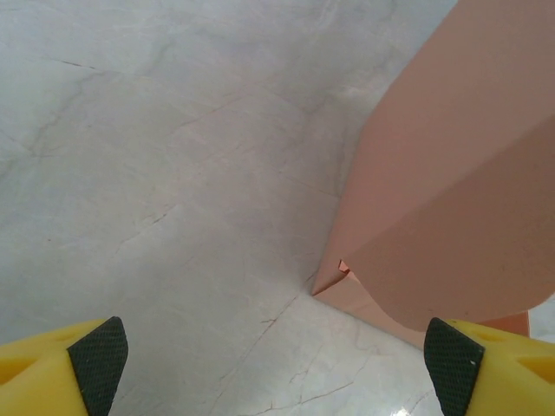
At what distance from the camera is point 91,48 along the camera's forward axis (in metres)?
0.215

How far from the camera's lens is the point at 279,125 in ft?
0.779

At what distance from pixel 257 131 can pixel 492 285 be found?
0.166 meters

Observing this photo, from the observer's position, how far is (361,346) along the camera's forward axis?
184 millimetres

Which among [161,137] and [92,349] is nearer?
[92,349]

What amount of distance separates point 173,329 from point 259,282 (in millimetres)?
49

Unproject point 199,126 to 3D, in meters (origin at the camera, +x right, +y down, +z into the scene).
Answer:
(-0.046, -0.052, 0.215)

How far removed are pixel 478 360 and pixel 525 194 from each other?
0.132ft

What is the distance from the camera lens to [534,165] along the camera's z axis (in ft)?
0.247

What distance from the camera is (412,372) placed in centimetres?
18.7

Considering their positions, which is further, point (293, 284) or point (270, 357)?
point (293, 284)

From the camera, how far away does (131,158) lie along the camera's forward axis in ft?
0.625

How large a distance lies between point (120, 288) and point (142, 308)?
14mm

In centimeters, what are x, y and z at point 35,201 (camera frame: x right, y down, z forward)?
(-11.5, -0.4, 16.4)

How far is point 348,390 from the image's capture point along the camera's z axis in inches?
6.75

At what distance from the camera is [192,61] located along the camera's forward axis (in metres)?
0.238

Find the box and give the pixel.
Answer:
(451,173)

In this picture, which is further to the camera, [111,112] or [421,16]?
[421,16]
